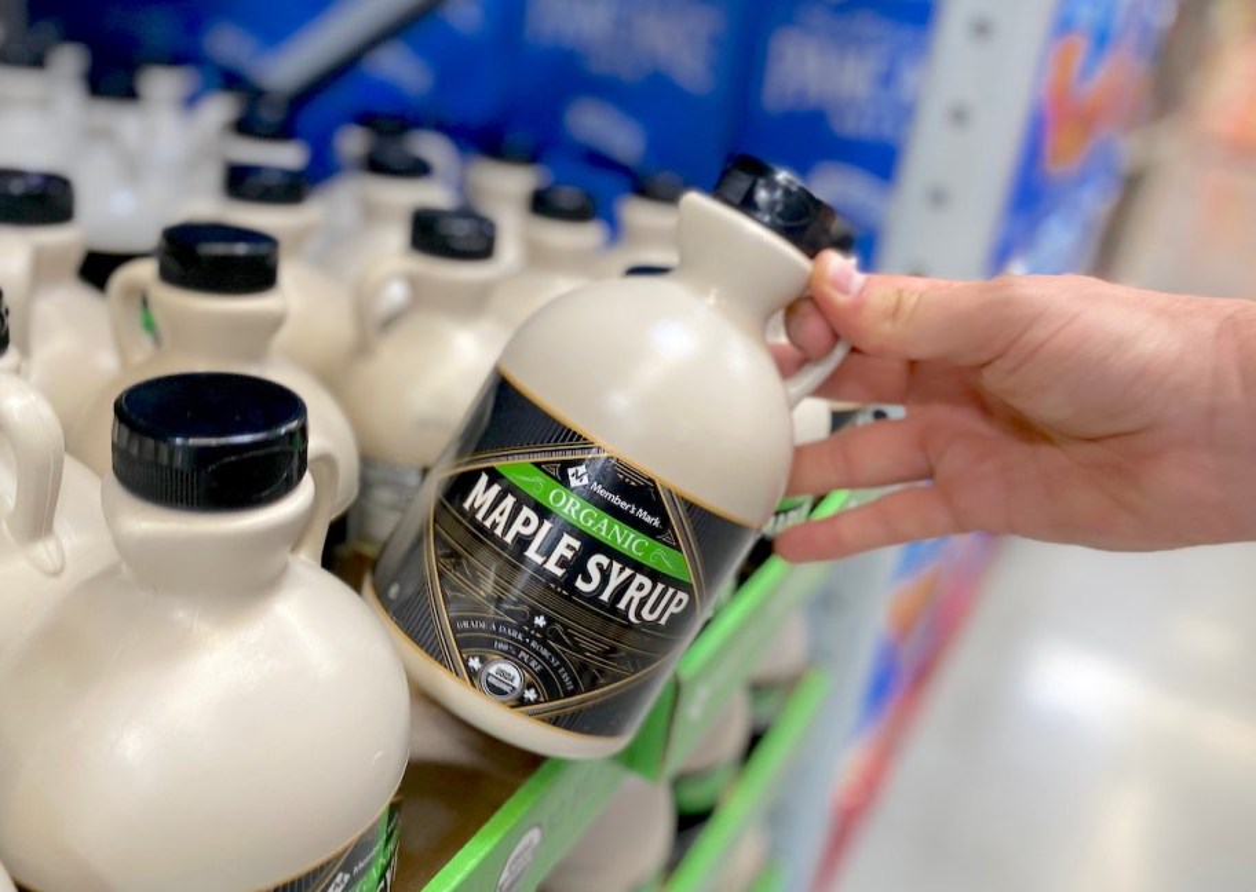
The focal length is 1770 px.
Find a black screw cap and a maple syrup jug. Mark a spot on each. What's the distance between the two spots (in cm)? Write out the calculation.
Black screw cap: pixel (210, 441), depth ≈ 39.9 cm
Maple syrup jug: pixel (608, 479), depth ≈ 49.6 cm
Offset in the image plane ≈ 8.9 cm
Depth offset = 49.6 - 39.9 = 9.7 cm
Distance = √(offset in the image plane² + depth offset²) = √(8.9² + 9.7²) = 13.2 cm
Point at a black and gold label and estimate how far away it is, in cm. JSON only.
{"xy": [554, 567], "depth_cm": 50.0}
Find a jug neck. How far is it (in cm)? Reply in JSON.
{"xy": [205, 544], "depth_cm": 41.0}
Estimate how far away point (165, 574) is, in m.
0.416
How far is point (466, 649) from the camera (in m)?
0.515
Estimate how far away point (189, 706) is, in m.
0.411
